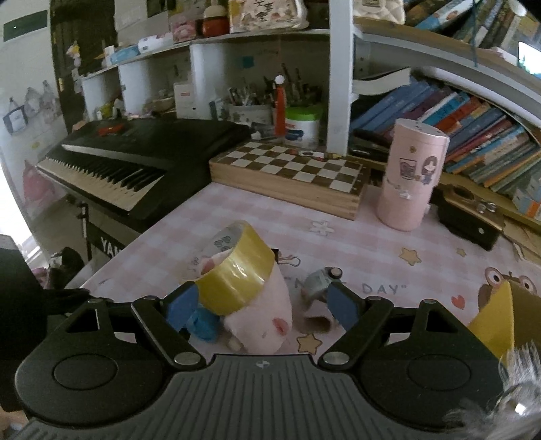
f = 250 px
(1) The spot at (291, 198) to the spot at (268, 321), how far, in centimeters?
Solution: 25.8
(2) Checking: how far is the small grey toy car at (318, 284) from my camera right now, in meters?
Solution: 0.248
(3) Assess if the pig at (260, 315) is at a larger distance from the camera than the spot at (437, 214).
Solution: No
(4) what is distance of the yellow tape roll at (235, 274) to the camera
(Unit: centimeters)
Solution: 20.1
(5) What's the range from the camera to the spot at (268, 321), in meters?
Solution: 0.202
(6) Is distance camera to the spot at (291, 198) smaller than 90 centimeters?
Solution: Yes
